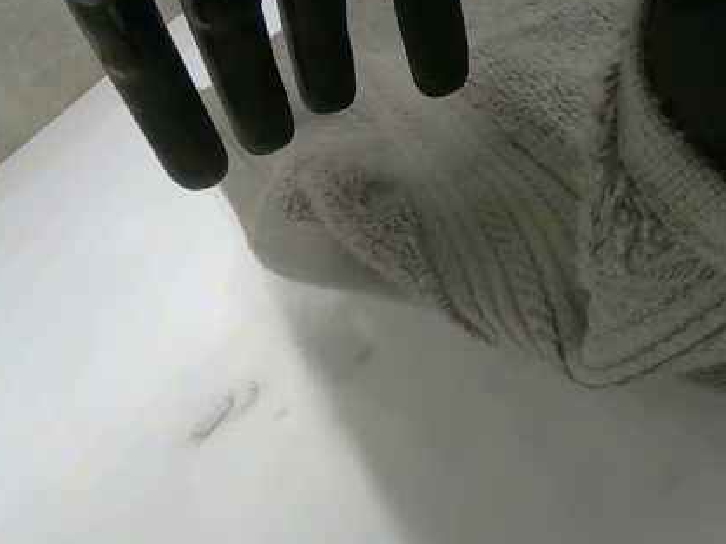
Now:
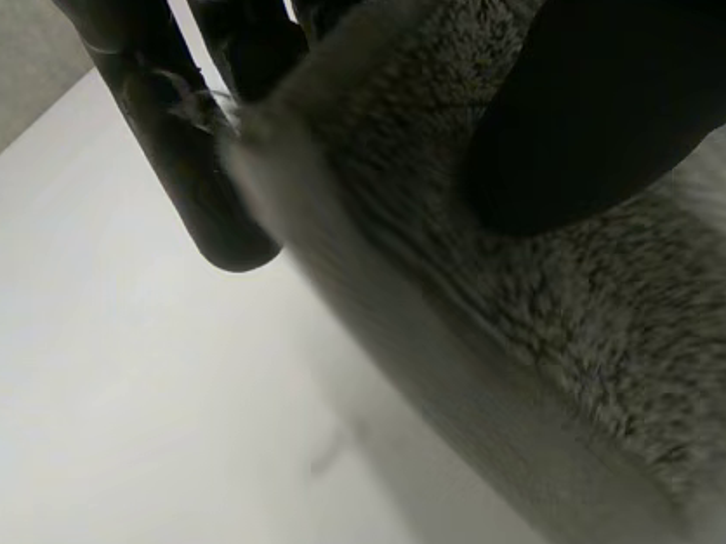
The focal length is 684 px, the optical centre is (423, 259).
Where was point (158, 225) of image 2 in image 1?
[140, 189]
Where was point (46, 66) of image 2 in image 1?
[89, 48]
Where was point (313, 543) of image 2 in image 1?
[173, 516]
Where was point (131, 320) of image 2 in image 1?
[88, 279]
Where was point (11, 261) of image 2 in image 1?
[15, 226]
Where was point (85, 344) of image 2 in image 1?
[45, 303]
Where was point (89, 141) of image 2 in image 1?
[111, 116]
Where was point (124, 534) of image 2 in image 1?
[12, 493]
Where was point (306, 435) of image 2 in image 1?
[201, 398]
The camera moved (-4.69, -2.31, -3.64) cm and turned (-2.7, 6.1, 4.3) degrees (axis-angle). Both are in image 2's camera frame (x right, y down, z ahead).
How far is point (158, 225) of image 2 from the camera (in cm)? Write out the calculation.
In image 1: (140, 189)
Lens distortion: small
With the camera's turn undone = (140, 189) rotated by (2.7, -6.1, -4.3) degrees = (43, 177)
Disparity in x = 43 - 158 = -115 px
Pixels from centre = 43 - 423 = -380 px
Depth = (focal length · move right - pixels from centre · move ahead) / disparity = (684 · (-4.69) - (-380) · (-3.64)) / (-115) = (-3207.96 - 1383.2) / (-115) = -4591.16 / (-115) = 39.9 cm
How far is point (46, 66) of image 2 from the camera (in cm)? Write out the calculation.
In image 1: (89, 48)
Lens distortion: small
With the camera's turn undone = (89, 48) rotated by (2.7, -6.1, -4.3) degrees = (-31, 28)
Disparity in x = -31 - 46 = -77 px
Pixels from centre = -31 - 423 = -454 px
Depth = (focal length · move right - pixels from centre · move ahead) / disparity = (684 · (-4.69) - (-454) · (-3.64)) / (-77) = (-3207.96 - 1652.56) / (-77) = -4860.52 / (-77) = 63.1 cm
